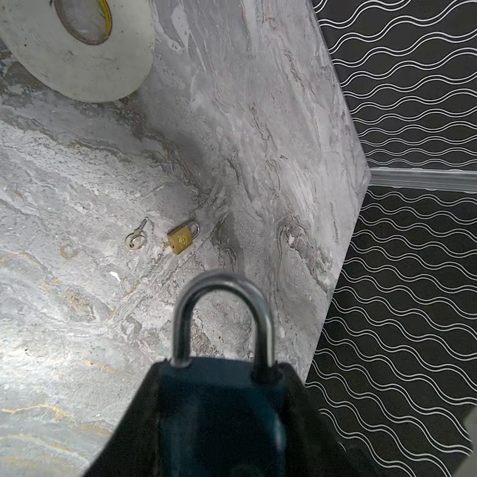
If a scanner read this picture from top to bottom, which of the small brass padlock at column 181, row 241 or the blue padlock at column 222, row 412 would get scanned first? Format: JSON
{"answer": "the small brass padlock"}

Going to the small brass padlock at column 181, row 241 and then back again, does the gripper move leftward first, in the camera's view? Format: JSON
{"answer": "yes"}

